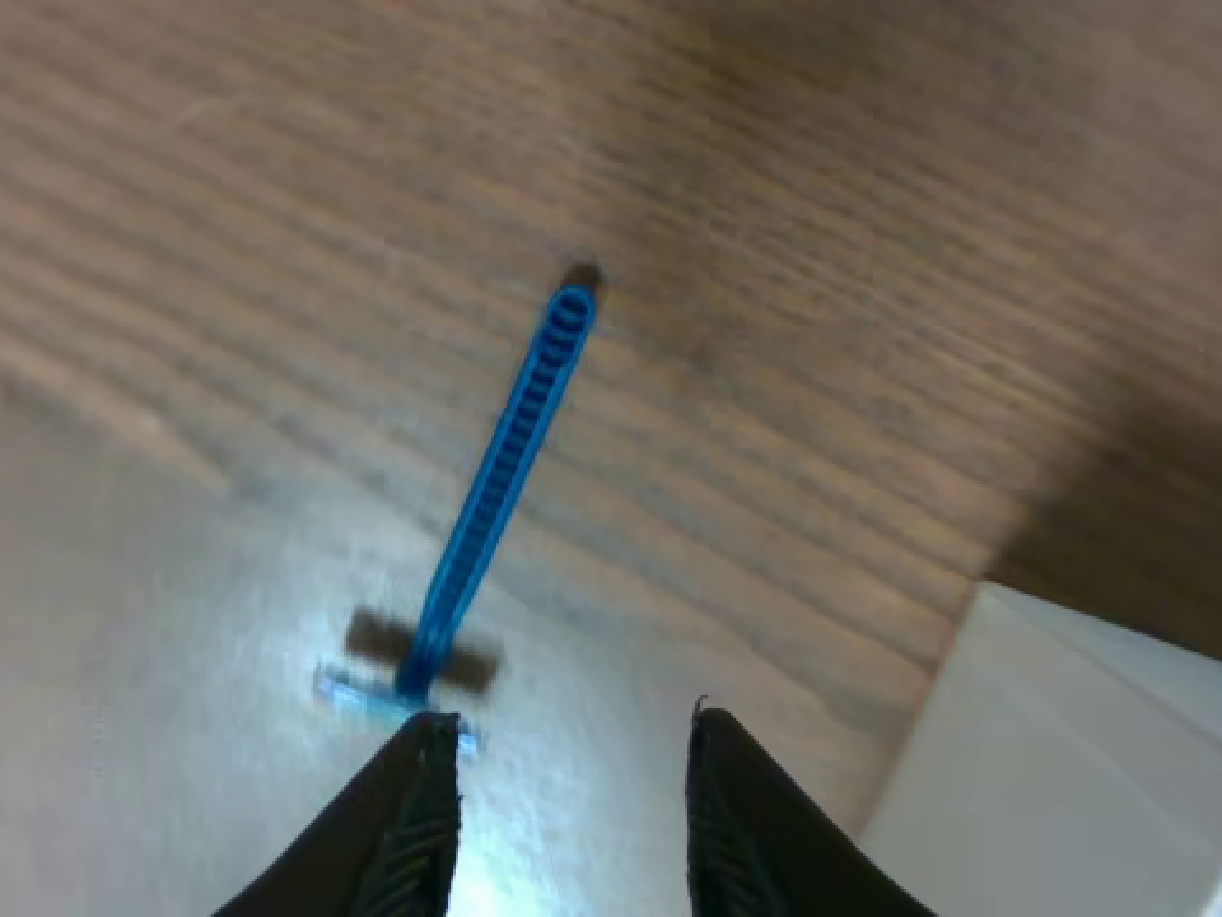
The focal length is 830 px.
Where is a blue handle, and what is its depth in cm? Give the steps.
Location: (574, 309)
Endpoints: (407, 695), (582, 288)
Span in the image = √((582 − 407)² + (695 − 288)²) = 443 px
Actual span ≈ 11.2 cm
Distance from the camera = focal length × actual span / span in the image = 830 × 11.2 / 443 = 21.0 cm
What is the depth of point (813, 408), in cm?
20.0
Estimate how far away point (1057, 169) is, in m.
0.189
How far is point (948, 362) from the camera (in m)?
0.197
